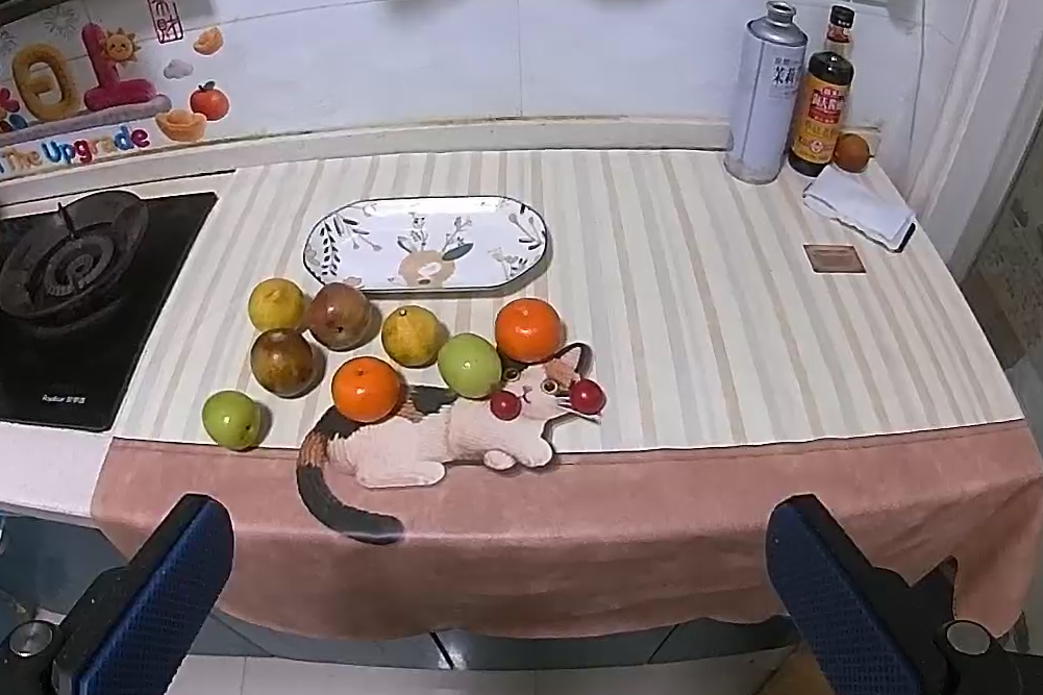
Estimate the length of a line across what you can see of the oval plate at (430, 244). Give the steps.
Actual span ≈ 28.5 cm
Opposite edges: (304, 249), (547, 241)
Span in pixels = √((547 - 304)² + (249 - 241)²) = 243 px
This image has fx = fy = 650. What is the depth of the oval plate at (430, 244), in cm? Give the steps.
Depth = focal length × actual span / span in pixels = 650 × 28.5 / 243 = 76.2 cm
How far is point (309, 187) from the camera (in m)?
0.863
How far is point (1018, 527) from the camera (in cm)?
52.7
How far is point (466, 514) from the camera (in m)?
0.530
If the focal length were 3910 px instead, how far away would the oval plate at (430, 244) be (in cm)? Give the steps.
Depth = focal length × actual span / span in pixels = 3910 × 28.5 / 243 = 458.6 cm
